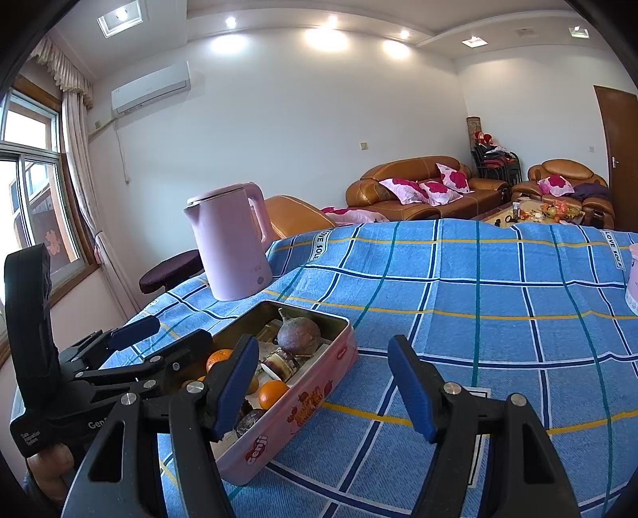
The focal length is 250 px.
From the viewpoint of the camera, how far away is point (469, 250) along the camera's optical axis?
13.64 inches

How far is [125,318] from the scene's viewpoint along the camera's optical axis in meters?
1.575

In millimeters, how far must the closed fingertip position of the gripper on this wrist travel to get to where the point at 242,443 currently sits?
108

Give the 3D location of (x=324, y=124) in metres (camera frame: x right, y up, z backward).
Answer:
(0.029, 1.611, -2.270)

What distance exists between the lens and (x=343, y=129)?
2.371m

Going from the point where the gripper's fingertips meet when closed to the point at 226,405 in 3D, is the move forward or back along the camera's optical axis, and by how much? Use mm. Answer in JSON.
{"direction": "back", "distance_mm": 56}

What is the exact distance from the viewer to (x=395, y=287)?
0.365 meters

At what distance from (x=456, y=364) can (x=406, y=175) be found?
2741 mm

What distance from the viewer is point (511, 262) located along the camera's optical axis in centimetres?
29.9

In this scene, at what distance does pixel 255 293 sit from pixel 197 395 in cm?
40.9

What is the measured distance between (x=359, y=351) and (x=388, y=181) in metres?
2.340

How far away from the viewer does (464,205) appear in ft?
6.925

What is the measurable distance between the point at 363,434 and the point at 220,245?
385 millimetres

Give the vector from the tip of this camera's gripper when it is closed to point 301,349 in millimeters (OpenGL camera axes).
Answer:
(-24, -46, -132)

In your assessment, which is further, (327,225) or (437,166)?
(437,166)

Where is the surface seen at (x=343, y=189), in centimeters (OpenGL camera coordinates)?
(23.7, 93.5, -258.8)

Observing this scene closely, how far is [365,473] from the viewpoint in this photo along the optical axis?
0.137m

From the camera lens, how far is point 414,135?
2749mm

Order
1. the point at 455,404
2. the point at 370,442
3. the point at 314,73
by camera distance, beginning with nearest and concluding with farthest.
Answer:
the point at 455,404 < the point at 370,442 < the point at 314,73

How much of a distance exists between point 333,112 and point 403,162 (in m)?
0.997

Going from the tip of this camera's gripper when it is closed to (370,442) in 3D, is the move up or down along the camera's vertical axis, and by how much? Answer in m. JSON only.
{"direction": "down", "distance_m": 0.099}

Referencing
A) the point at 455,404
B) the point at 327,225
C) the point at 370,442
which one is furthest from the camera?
the point at 327,225

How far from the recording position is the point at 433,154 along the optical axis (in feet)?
9.680

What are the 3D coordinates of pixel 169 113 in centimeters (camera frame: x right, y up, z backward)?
(-142.9, 150.8, -158.0)

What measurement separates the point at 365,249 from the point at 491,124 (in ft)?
14.357

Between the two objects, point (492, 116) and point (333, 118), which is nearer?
point (333, 118)

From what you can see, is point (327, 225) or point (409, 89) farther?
point (409, 89)
